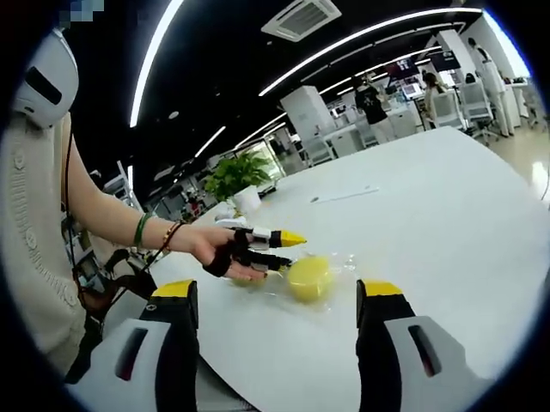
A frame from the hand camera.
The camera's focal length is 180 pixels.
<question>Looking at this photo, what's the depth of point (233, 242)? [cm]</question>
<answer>roughly 32 cm</answer>
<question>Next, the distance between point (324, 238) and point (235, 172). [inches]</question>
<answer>roughly 26 in</answer>
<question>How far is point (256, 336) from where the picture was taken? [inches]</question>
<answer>roughly 9 in</answer>
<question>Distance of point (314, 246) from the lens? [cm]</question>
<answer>roughly 40 cm</answer>
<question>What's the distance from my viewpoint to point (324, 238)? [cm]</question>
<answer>roughly 41 cm</answer>
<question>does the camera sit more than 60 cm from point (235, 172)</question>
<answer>yes</answer>
